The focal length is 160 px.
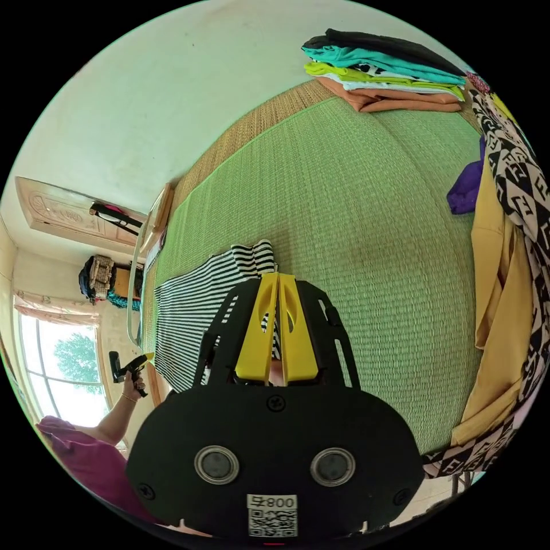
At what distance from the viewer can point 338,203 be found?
22.2cm

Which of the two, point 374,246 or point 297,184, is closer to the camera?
point 374,246

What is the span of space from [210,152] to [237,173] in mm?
421

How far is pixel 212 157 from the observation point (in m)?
0.568

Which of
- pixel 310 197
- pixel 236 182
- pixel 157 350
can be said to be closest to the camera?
pixel 310 197

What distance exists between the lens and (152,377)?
2455 mm

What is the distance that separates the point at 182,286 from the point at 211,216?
25.0 centimetres

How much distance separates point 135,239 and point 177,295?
190.6 centimetres

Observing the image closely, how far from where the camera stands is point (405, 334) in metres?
0.148

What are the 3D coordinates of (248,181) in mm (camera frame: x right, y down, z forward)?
(-75, -258, 371)

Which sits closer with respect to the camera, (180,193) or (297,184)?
(297,184)

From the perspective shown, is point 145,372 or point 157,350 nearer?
point 157,350

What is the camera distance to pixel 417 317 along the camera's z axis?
0.466 ft

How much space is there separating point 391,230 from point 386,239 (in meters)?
0.016

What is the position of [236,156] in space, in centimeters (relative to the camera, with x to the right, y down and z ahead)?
(-13.5, -41.6, 43.3)

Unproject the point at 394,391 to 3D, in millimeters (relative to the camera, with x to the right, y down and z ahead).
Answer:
(146, 138, 138)

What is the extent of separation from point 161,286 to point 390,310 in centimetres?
77.9

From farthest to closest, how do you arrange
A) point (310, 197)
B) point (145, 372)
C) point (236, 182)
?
point (145, 372), point (236, 182), point (310, 197)

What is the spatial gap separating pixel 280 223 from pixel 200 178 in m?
0.577

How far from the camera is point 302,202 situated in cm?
26.4

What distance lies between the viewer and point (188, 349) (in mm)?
407

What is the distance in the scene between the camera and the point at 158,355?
541 millimetres

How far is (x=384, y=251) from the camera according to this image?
6.94 inches
